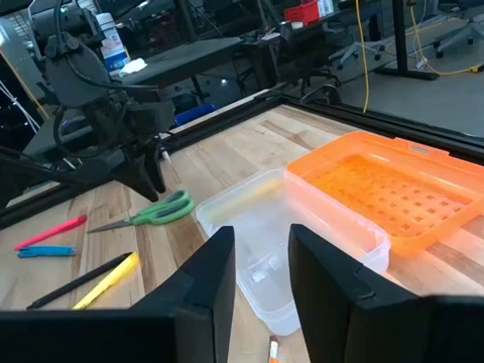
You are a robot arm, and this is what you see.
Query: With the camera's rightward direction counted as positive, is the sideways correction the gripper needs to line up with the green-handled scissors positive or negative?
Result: Negative
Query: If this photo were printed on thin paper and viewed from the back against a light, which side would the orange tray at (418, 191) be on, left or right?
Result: Left
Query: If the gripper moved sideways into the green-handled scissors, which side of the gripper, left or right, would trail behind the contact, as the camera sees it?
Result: Right
